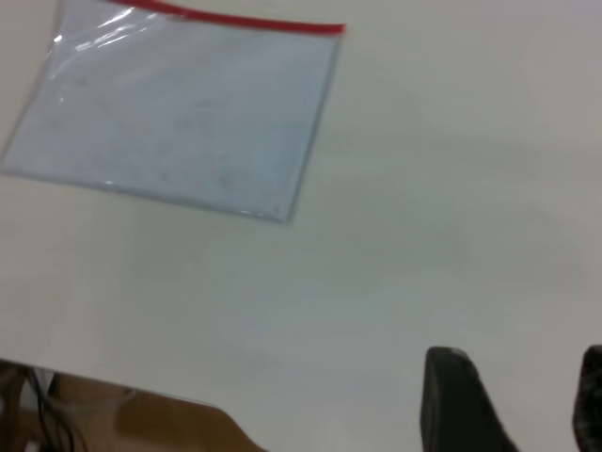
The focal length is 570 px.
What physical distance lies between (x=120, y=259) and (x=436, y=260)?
286 mm

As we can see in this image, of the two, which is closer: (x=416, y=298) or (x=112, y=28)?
(x=416, y=298)

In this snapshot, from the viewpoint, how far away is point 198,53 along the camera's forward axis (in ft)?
2.042

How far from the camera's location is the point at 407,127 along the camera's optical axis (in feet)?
1.808

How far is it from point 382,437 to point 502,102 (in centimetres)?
32.8

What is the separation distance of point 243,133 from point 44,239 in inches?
8.52

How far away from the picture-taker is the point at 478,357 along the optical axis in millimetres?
459

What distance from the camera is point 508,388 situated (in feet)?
1.468

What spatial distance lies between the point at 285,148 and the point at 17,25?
0.375m

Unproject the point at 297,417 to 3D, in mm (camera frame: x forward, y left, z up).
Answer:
(458, -1, -149)

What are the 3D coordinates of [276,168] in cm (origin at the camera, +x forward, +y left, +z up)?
(55.0, 1.9, 6.0)

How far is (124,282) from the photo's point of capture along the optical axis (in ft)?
1.714

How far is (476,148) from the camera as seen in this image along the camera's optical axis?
1.746 ft

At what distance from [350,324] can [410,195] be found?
0.431 feet

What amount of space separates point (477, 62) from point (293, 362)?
13.56 inches

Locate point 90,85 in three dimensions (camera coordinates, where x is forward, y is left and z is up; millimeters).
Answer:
(624, 222, 158)

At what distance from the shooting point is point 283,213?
0.529 metres

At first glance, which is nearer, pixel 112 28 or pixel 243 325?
pixel 243 325

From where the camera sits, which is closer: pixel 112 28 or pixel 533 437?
pixel 533 437

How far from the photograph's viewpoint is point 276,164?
55.1 centimetres

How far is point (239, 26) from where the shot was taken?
2.065 feet
